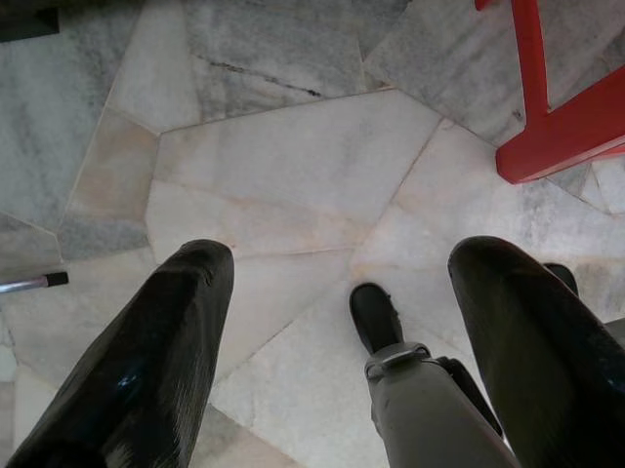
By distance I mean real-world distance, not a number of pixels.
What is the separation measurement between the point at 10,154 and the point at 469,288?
2.850 feet

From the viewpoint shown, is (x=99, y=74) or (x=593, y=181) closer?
(x=593, y=181)

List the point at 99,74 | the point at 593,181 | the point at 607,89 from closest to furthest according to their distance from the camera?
the point at 607,89
the point at 593,181
the point at 99,74

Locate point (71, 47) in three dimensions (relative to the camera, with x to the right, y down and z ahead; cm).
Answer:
(-43.5, -32.2, 69.5)

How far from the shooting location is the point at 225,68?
0.67 metres

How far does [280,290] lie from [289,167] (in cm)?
20.9

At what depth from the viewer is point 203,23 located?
0.67 m

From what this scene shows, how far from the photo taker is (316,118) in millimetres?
665

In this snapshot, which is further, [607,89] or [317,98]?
[317,98]

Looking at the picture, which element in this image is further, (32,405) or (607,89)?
(32,405)

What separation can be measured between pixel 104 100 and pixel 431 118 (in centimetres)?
56.5

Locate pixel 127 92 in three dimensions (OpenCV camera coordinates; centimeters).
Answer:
(-33.3, -24.1, 68.9)

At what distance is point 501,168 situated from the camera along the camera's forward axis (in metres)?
0.64

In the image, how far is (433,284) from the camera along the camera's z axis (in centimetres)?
65.5

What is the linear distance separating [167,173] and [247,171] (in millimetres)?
142

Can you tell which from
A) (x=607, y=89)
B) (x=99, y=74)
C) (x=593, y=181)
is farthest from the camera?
(x=99, y=74)

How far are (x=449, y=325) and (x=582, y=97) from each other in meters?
0.38

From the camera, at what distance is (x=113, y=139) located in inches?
27.30

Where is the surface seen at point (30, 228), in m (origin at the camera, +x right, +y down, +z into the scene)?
(-0.520, -0.001, 0.710)

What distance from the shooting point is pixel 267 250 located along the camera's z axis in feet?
2.21

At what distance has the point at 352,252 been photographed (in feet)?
2.18

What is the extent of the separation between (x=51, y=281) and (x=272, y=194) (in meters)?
0.42

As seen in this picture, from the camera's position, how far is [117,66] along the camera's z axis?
68.8 cm
